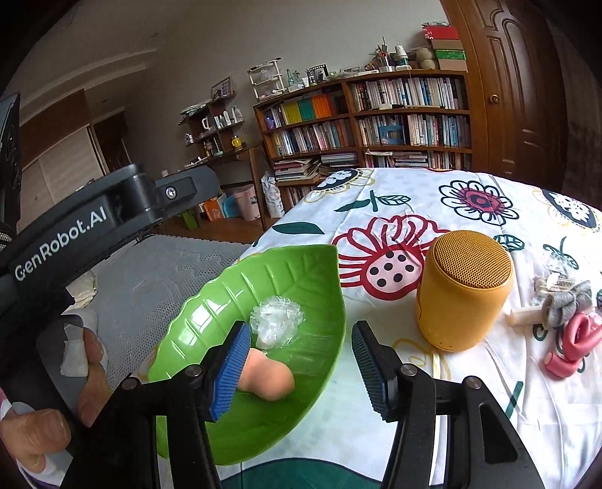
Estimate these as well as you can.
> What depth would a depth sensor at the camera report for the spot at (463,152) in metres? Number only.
1.069
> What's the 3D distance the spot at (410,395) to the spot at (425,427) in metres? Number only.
0.015
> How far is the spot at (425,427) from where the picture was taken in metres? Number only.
0.047
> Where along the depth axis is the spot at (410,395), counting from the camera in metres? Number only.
0.062
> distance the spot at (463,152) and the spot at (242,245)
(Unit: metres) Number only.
1.435
